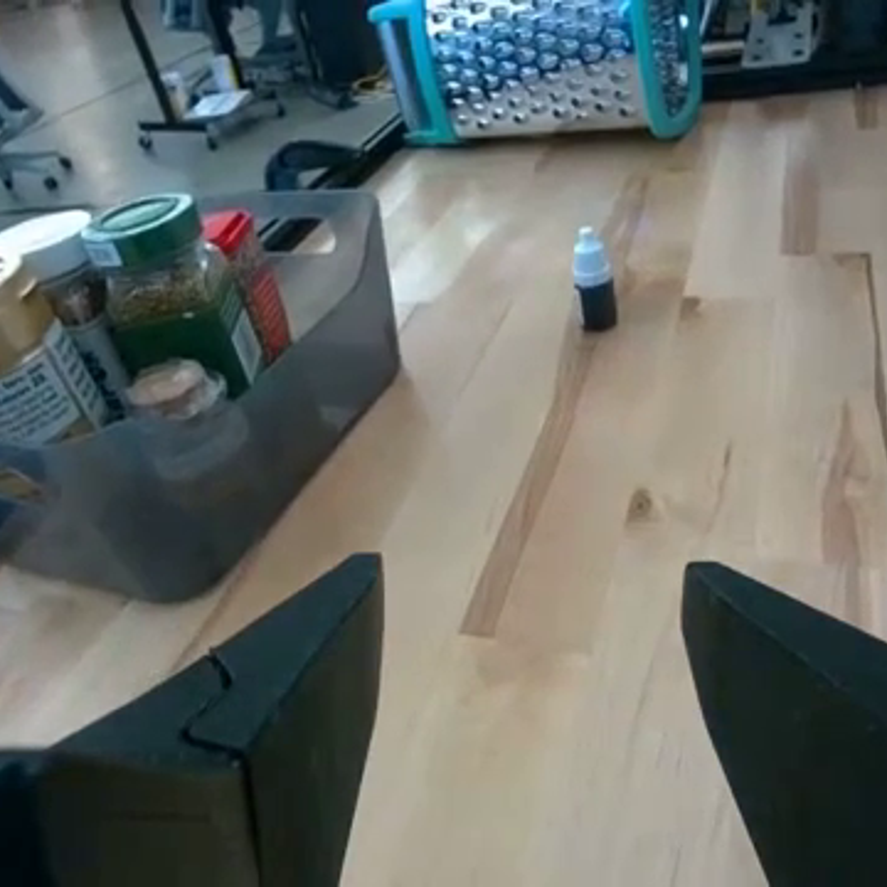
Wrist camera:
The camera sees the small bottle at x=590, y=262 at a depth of 37.3 cm.
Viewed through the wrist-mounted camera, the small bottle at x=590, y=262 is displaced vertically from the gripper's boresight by 1.1 cm up.
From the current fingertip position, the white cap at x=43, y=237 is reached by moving 17.6 cm to the left, 2.8 cm up and 22.4 cm forward.
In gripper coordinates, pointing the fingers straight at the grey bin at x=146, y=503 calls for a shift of 11.5 cm to the left and 5.1 cm down.
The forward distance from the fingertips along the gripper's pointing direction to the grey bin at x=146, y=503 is 14.4 cm.
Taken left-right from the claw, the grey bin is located 11.5 cm to the left.
